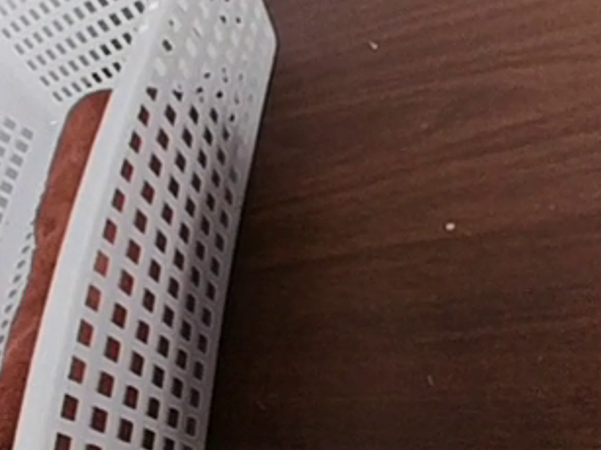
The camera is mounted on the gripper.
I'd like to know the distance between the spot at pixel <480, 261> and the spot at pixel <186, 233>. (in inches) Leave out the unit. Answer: 4.1
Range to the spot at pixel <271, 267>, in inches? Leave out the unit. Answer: 10.7
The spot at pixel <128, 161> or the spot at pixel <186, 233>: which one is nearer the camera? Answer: spot at pixel <128, 161>
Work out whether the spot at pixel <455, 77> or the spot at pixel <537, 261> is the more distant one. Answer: spot at pixel <455, 77>
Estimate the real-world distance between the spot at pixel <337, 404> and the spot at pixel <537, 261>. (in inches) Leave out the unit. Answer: 3.3
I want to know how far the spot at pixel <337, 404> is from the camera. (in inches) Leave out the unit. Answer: 8.8
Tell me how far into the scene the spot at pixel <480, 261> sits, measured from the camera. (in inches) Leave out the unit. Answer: 8.6
